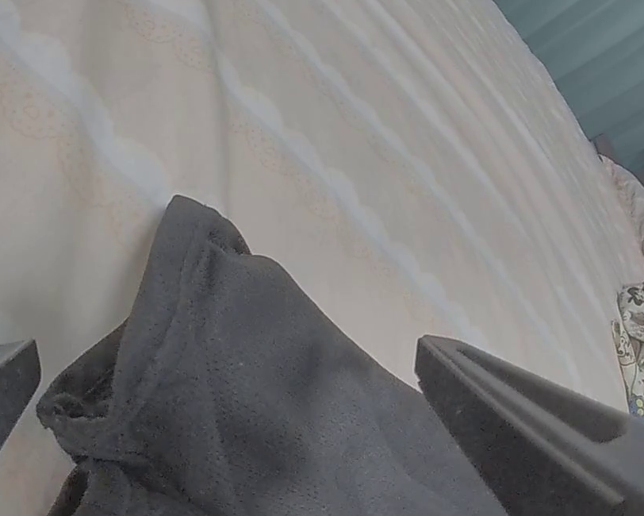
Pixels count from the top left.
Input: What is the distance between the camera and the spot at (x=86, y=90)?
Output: 12.2 cm.
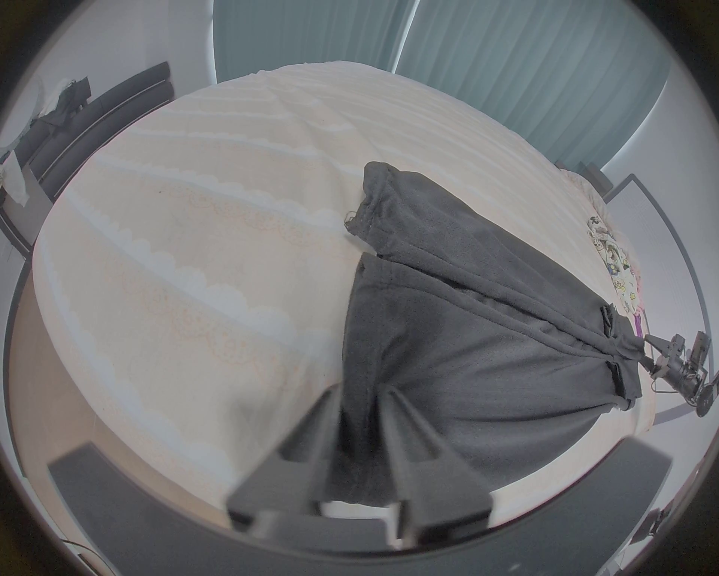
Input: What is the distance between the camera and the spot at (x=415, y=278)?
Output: 10.9 cm.
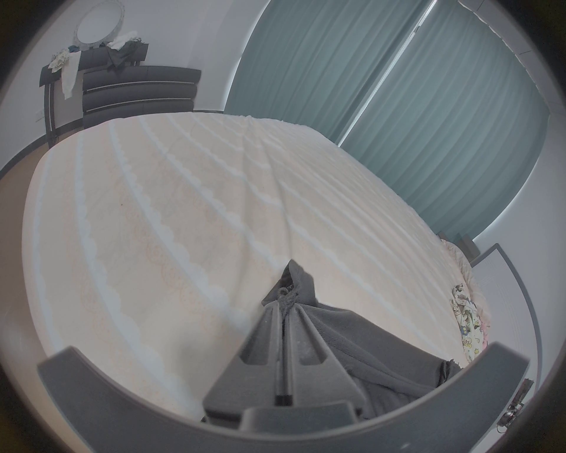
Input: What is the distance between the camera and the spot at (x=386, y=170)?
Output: 121.3 cm.
